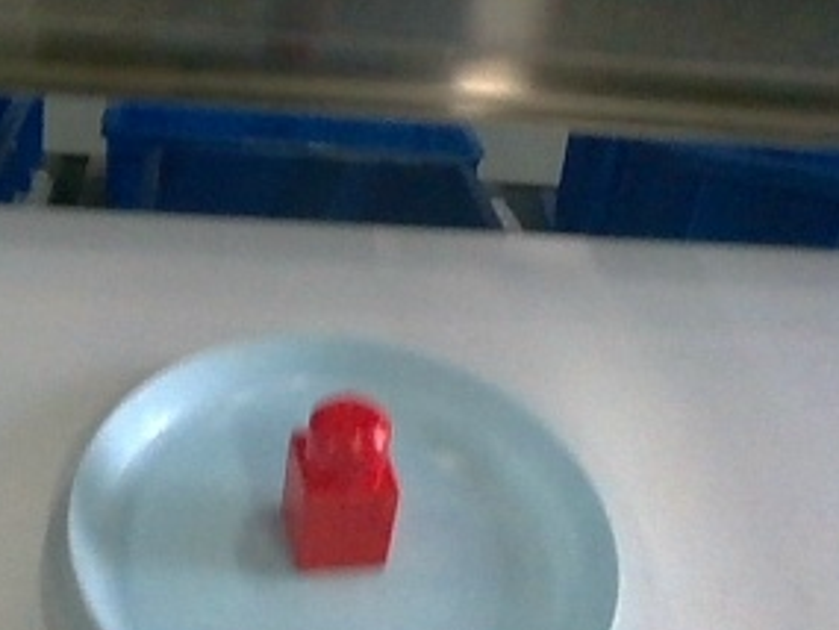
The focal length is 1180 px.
How far should the jaws open to grab the red block @ <342, 490>?
1.4 in.

What's the distance to the red block @ <342, 490> from the camera position?
14.9 in.

